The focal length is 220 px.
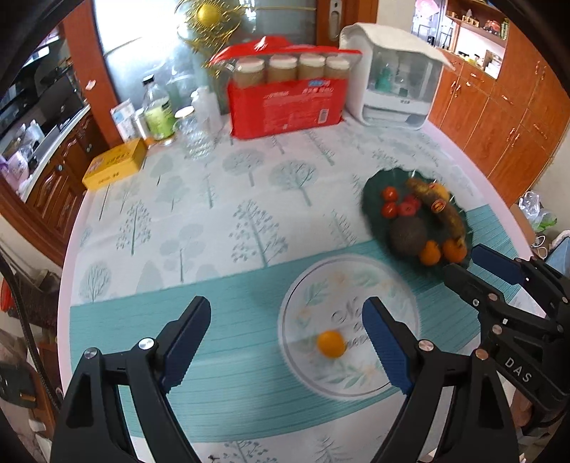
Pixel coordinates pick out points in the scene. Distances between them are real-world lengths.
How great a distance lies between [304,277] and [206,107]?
1.458 feet

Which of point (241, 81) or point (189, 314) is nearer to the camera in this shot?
point (189, 314)

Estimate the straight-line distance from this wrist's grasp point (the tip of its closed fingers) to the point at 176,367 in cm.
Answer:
7.6

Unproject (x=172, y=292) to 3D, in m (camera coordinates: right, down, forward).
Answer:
(-0.163, 0.075, 0.287)

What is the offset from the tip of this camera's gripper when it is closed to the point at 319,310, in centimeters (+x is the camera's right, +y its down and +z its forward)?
(4.7, 5.6, 14.6)

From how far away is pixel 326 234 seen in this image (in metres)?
0.34

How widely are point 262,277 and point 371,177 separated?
0.26 metres

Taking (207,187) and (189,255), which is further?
(207,187)

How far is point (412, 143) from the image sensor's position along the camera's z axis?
1.603ft

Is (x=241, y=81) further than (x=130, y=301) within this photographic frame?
Yes

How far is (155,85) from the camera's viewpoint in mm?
363

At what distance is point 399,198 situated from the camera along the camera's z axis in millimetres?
366

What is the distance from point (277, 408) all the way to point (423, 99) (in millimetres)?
760

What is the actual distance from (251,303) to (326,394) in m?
0.16

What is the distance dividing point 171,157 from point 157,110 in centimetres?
13.3

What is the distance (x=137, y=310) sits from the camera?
269 mm

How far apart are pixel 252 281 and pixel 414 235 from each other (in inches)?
9.32

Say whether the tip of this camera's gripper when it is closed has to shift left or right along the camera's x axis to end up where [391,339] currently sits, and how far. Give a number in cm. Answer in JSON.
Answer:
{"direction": "right", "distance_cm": 4.5}

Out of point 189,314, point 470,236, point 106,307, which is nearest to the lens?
point 189,314

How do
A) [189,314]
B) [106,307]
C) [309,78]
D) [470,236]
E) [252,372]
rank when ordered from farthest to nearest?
[309,78] → [470,236] → [106,307] → [252,372] → [189,314]

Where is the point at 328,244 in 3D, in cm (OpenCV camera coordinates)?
(6.9, 0.5, 32.8)

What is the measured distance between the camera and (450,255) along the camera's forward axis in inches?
11.11

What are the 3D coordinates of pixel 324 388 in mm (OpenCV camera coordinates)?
(51, 182, 223)

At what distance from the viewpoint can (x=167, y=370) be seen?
6.1cm

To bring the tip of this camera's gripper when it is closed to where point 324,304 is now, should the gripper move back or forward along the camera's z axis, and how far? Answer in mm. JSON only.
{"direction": "forward", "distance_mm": 150}

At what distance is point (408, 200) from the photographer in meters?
0.34

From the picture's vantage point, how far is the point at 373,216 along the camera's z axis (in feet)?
1.09
